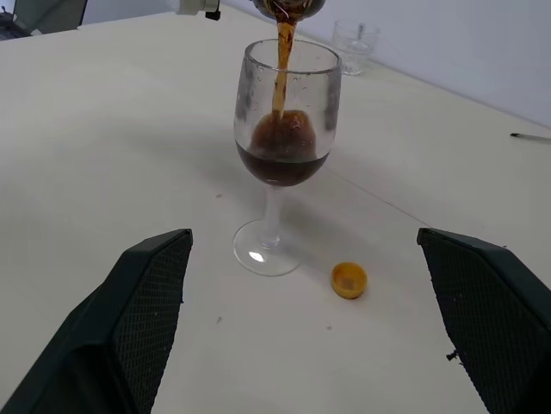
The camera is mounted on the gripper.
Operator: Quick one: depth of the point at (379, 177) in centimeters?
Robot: 42 cm
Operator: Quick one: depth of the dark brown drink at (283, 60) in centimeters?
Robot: 22 cm
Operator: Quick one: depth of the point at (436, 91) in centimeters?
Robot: 63 cm
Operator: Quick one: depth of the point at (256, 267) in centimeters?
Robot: 30 cm
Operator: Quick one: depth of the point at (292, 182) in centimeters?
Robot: 23 cm
